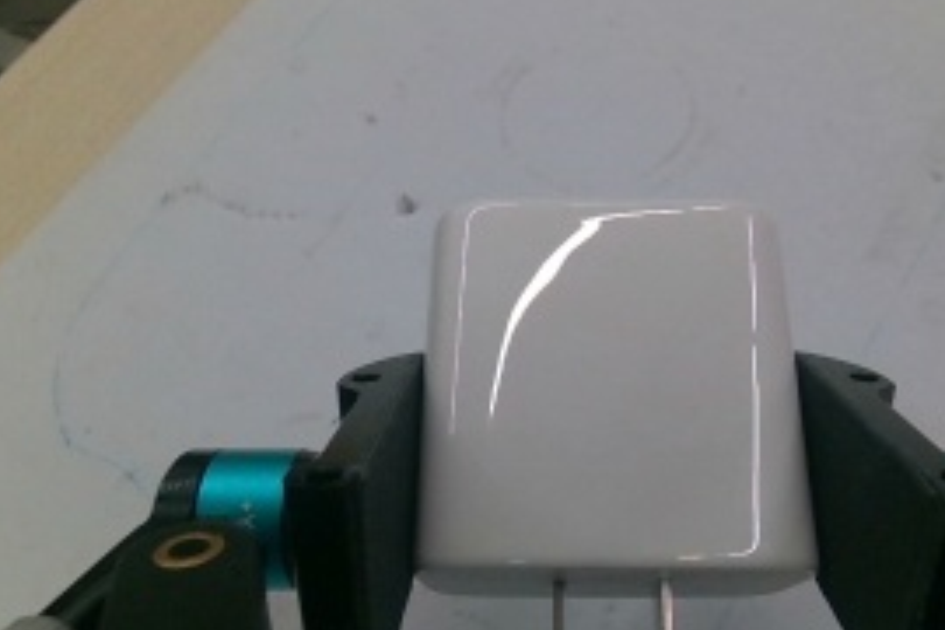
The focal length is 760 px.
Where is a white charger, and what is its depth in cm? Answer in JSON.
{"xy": [614, 453], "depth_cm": 9.3}
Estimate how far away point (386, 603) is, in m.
0.08
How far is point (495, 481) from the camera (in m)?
0.09
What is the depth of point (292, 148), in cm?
20.7
